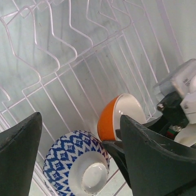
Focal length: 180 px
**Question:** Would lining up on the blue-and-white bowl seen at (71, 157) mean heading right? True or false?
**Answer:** False.

